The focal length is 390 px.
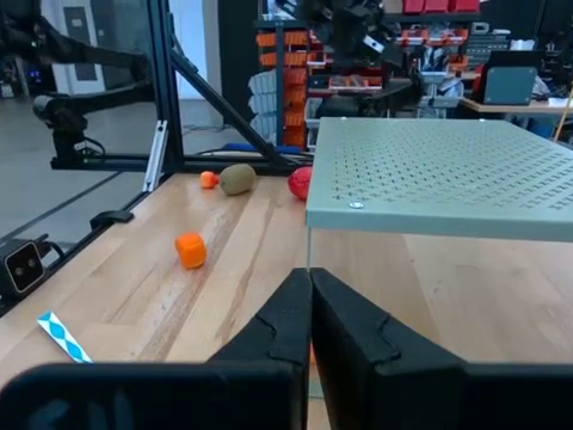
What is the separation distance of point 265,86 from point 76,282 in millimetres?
2501

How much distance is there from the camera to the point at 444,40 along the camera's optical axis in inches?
81.96

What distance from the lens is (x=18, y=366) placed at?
310 mm

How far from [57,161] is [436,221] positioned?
0.83 m

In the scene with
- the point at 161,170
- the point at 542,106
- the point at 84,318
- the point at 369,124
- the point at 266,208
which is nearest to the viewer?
the point at 84,318

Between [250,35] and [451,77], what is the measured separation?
7.920 feet

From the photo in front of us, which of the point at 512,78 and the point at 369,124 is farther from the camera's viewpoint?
the point at 512,78

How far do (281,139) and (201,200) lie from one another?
2.24 metres

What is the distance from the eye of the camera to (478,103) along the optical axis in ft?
7.01

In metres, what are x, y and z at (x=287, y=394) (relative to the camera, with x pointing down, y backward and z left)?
(0.016, -0.034, 0.000)

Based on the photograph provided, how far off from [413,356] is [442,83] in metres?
2.38

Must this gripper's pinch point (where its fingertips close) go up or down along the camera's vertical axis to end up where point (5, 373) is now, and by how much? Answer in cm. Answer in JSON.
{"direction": "down", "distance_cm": 11.1}

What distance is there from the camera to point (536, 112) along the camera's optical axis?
6.470 feet

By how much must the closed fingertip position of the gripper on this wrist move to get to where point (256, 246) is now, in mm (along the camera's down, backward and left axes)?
(22, -393, 46)

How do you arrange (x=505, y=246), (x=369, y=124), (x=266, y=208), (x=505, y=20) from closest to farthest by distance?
(x=369, y=124), (x=505, y=246), (x=266, y=208), (x=505, y=20)

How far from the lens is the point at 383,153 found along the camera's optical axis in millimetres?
343

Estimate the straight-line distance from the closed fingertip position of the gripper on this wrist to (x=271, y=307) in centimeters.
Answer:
3.3

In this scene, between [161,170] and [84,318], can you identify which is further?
[161,170]

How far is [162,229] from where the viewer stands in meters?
0.54

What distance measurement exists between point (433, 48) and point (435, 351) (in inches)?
92.93

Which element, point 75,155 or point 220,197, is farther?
point 75,155

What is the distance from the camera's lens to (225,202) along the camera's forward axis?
25.35 inches

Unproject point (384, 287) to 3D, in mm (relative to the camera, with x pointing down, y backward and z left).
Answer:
(78, -423, -106)

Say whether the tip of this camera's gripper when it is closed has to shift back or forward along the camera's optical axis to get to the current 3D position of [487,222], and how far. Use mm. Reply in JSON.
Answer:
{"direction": "forward", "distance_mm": 108}

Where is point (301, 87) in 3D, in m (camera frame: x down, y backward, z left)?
(-0.870, -2.644, -0.099)

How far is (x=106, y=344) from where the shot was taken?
0.34 meters

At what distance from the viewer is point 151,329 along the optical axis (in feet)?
1.17
